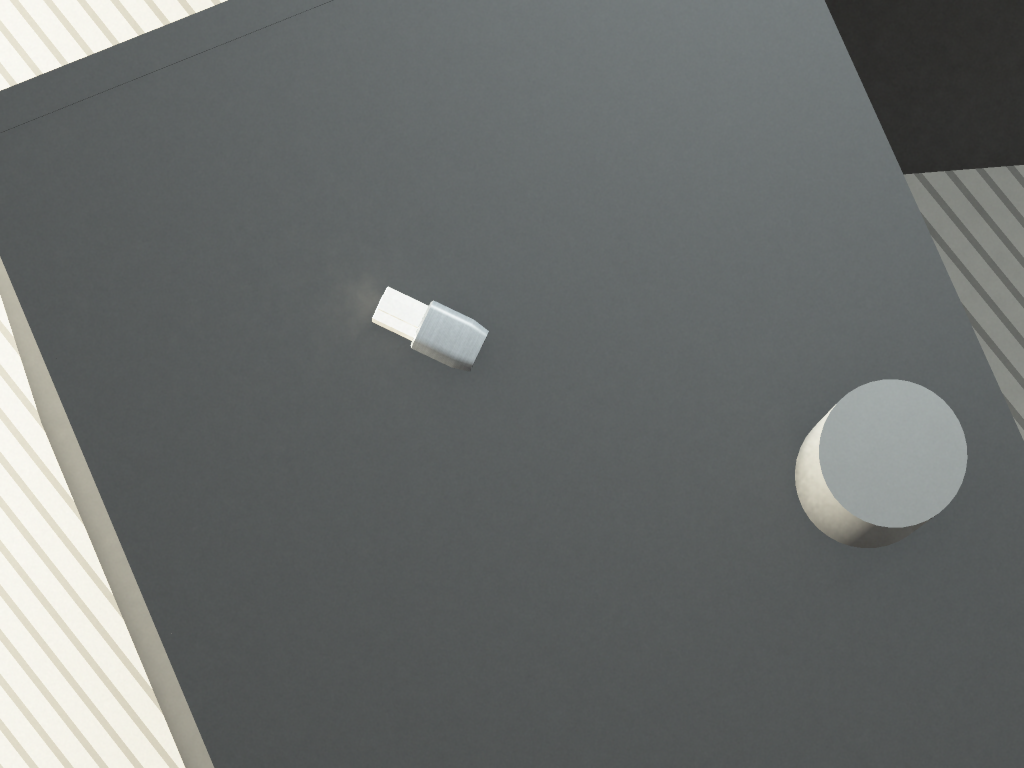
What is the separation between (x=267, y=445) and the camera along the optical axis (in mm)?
1248

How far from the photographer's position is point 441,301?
49.61 inches

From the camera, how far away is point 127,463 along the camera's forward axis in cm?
124.4

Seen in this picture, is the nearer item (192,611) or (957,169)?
(192,611)

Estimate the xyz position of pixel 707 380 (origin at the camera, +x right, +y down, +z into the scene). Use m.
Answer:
(0.064, -0.001, 1.262)

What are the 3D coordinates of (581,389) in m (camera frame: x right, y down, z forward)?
(0.023, 0.002, 1.258)

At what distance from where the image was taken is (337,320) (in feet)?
4.12

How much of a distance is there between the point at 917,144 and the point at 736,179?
581mm

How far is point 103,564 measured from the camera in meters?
1.76

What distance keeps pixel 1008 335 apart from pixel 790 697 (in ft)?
2.24

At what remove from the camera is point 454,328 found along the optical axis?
1247 mm

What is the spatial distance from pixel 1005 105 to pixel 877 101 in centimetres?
7.1

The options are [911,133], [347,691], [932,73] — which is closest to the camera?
[347,691]

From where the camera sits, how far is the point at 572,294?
126.3 centimetres

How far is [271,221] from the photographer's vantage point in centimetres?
126.0

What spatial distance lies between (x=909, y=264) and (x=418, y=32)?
18.0 cm

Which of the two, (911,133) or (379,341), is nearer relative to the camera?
(379,341)
